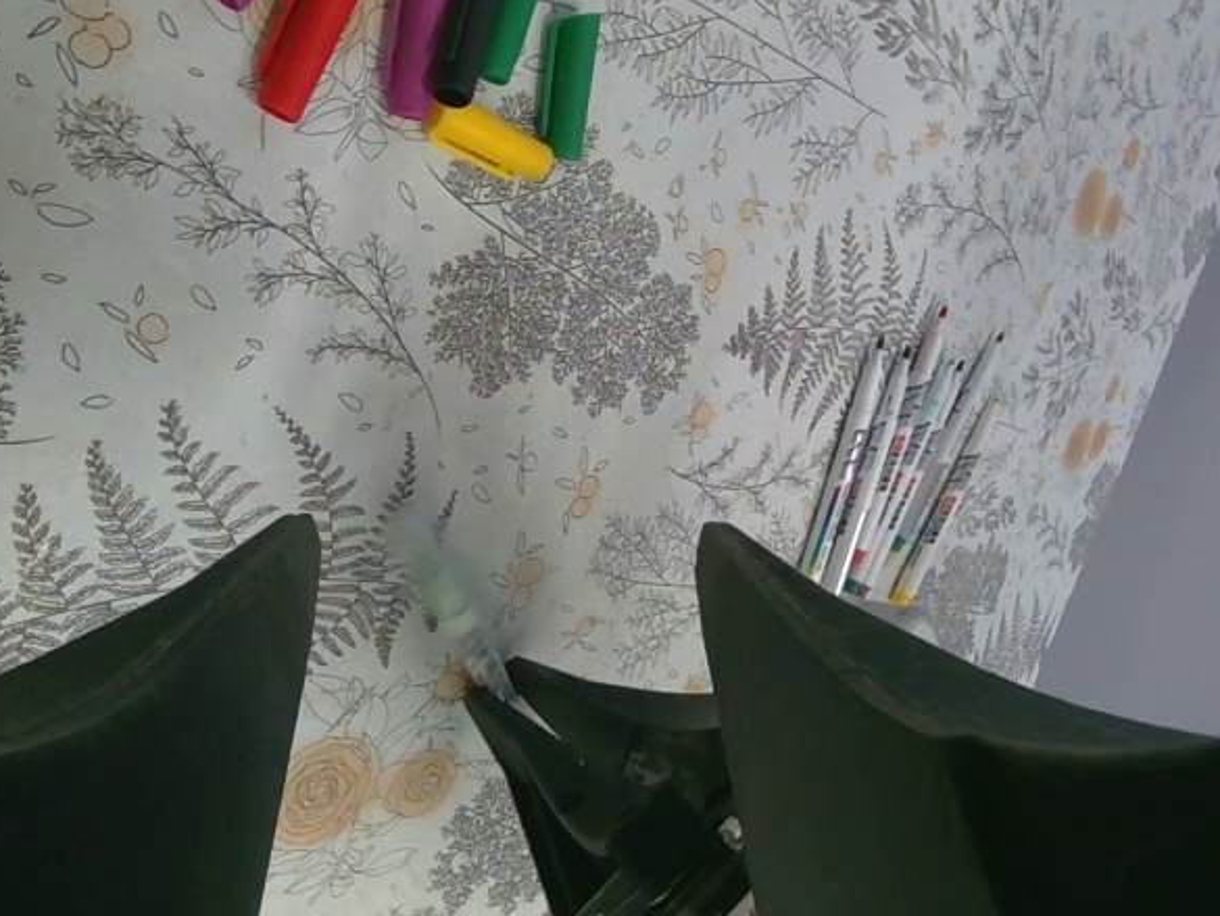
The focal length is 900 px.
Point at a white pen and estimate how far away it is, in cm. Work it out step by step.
Position in the image: (916, 566)
Edges: (897, 604), (998, 402)
Span in the image = √((998 - 897)² + (604 - 402)²) = 226 px
Physical span ≈ 13.2 cm
Distance = focal length · physical span / span in the image = 900 · 13.2 / 226 = 52.6 cm
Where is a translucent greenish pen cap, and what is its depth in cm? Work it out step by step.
Position in the image: (574, 34)
Edges: (558, 157), (574, 16)
Span in the image = √((574 - 558)² + (157 - 16)²) = 142 px
Physical span ≈ 3.9 cm
Distance = focal length · physical span / span in the image = 900 · 3.9 / 142 = 24.7 cm
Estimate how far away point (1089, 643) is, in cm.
72.8
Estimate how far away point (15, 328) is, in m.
0.196
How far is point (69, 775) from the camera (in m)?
0.066
